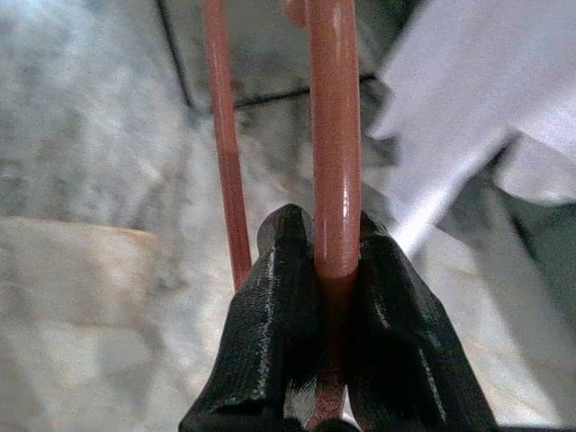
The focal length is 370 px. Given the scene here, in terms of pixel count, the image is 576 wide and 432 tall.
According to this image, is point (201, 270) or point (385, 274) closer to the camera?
point (385, 274)

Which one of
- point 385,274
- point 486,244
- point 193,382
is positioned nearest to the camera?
point 385,274

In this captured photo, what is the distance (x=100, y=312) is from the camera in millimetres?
722

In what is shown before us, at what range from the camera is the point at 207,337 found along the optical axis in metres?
0.71

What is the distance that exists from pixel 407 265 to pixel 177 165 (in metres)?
0.84

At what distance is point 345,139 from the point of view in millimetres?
64

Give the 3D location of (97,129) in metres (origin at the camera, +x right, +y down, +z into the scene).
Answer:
(-0.451, -0.197, 0.870)

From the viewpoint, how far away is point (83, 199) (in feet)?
2.67

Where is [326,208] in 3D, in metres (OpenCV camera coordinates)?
(0.007, -0.001, 0.065)

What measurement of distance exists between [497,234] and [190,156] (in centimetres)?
74.2

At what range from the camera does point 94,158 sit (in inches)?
33.29

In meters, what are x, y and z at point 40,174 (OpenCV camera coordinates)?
(-0.560, -0.086, 0.830)

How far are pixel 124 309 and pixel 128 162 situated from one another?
0.33 metres

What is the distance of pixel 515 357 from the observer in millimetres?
768

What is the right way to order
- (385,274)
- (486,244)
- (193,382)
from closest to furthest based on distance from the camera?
(385,274), (193,382), (486,244)

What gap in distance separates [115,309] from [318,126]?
0.77m

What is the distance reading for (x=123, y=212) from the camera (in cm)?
80.6

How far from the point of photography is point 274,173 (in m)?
0.86

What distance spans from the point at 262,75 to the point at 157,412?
79.8 cm

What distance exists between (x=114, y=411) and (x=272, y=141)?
637 millimetres

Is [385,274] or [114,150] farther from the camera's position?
[114,150]

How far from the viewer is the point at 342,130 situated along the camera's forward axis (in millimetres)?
63

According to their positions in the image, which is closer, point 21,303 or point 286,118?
point 21,303
